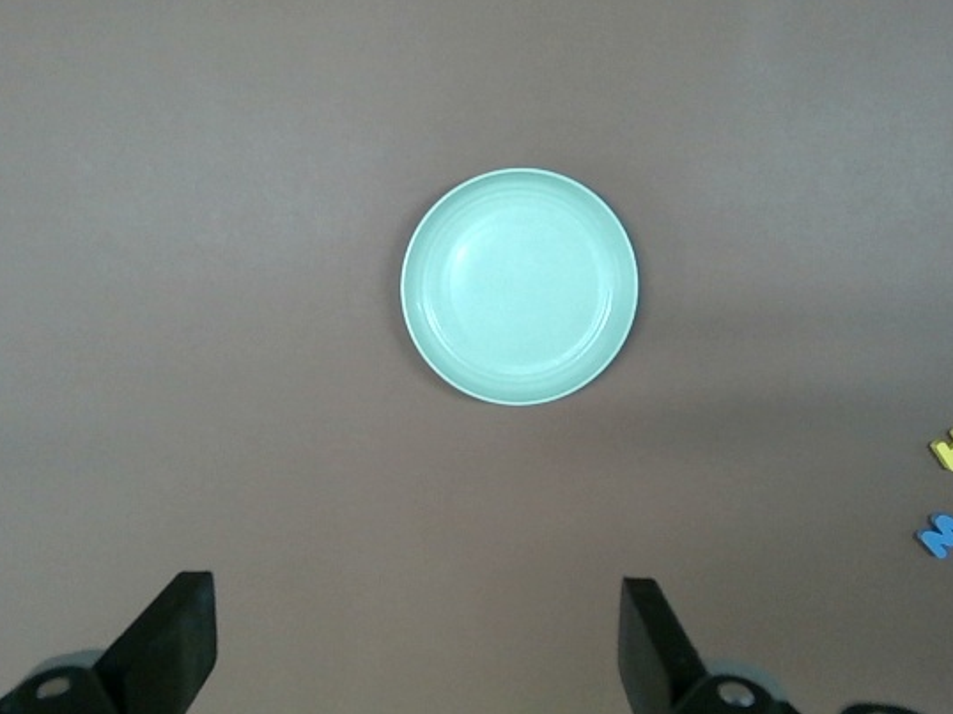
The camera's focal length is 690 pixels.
<question>What does the green plate measure across in metres?</question>
<answer>around 0.201 m</answer>
